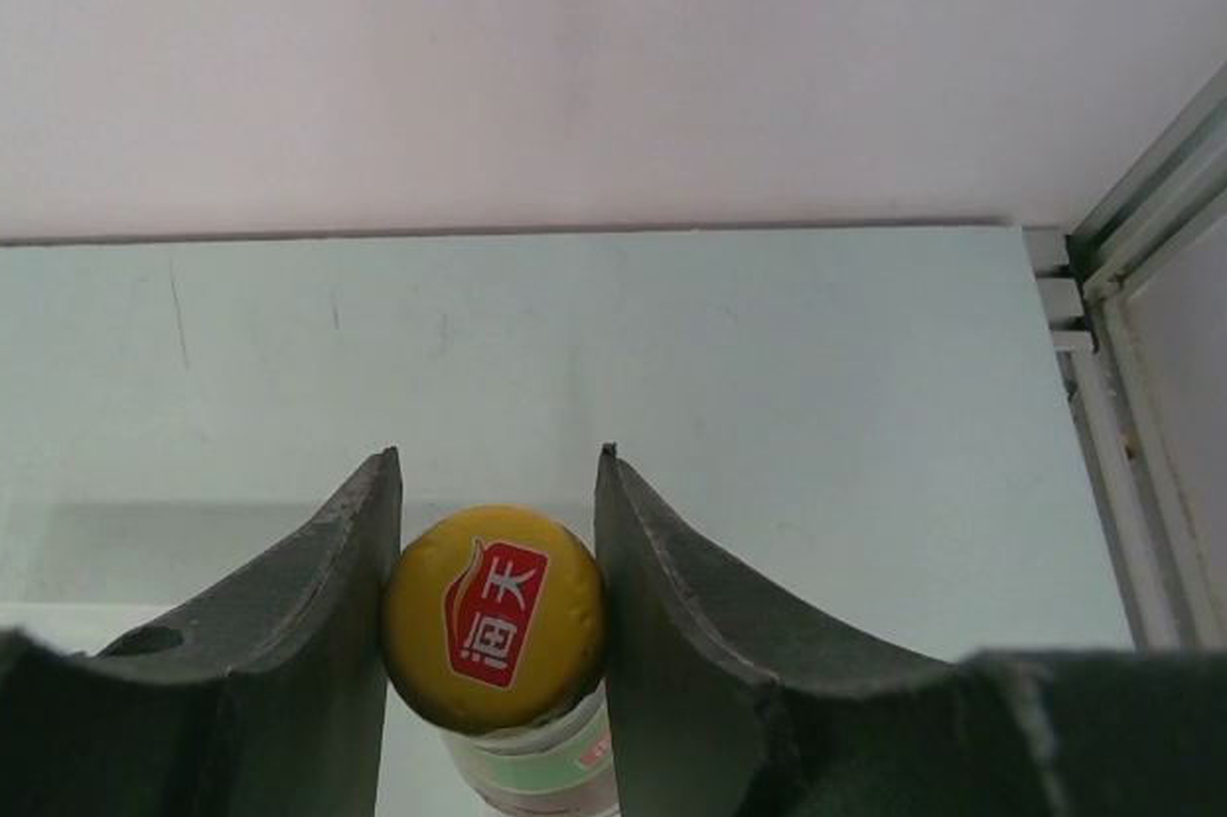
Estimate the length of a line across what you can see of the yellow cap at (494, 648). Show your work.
Actual size ≈ 3.0 cm
Edge pixels: (485, 508), (500, 729)
Apparent size = √((500 - 485)² + (729 - 508)²) = 222 px
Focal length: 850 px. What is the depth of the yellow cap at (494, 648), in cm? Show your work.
Depth = focal length × actual size / apparent size = 850 × 3.0 / 222 = 11.5 cm
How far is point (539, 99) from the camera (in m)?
0.361
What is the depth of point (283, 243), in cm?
44.8
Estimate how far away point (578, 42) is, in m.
0.333
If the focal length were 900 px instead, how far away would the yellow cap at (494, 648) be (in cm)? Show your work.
Depth = focal length × actual size / apparent size = 900 × 3.0 / 222 = 12.2 cm
